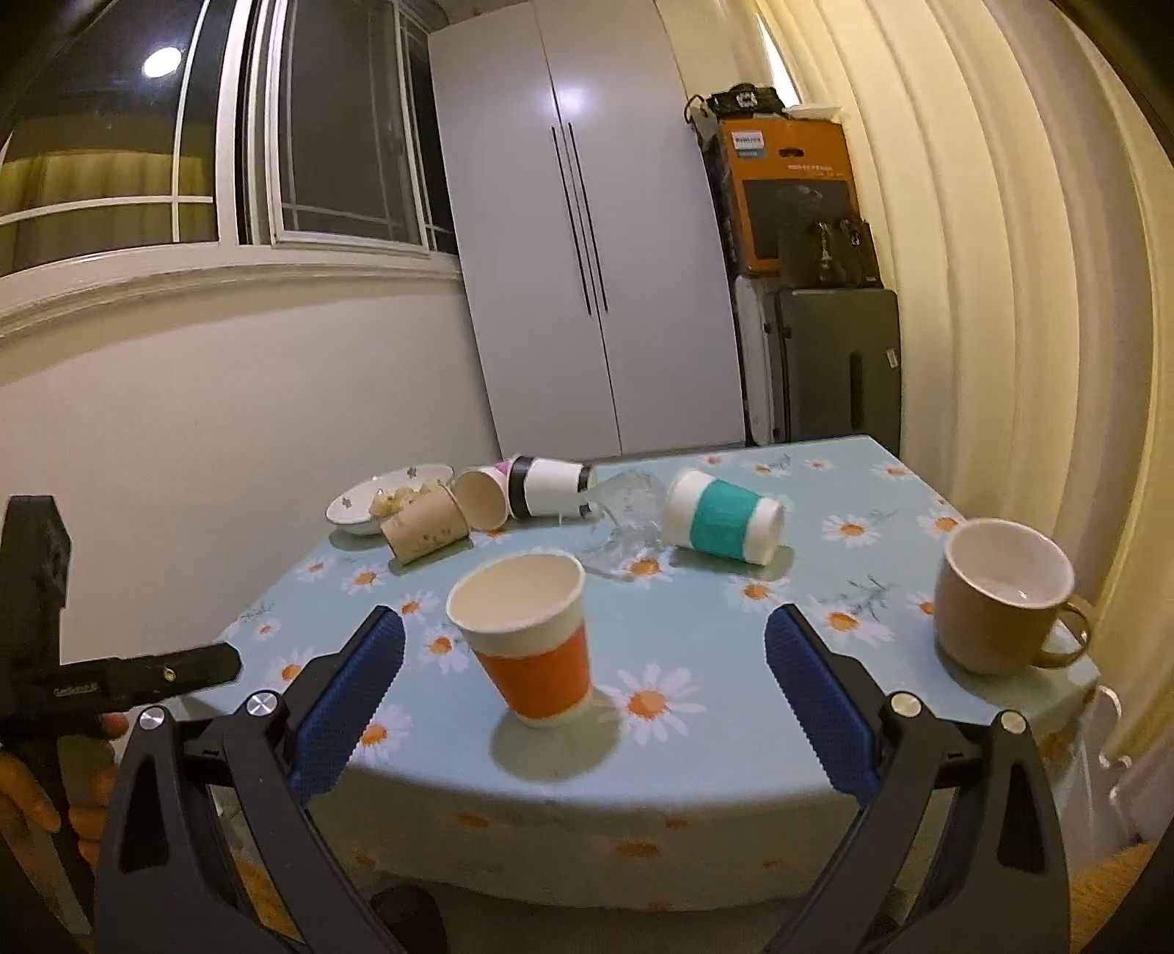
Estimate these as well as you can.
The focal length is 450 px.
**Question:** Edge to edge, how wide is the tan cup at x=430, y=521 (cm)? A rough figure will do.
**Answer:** 6 cm

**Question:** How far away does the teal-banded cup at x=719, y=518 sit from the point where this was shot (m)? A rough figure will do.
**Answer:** 0.35 m

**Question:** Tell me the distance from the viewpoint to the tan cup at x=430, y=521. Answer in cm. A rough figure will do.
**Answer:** 46 cm

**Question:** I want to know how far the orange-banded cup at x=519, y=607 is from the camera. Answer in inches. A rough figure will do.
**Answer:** 10 in

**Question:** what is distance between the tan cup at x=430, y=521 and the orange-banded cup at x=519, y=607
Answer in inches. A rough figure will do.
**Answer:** 10 in

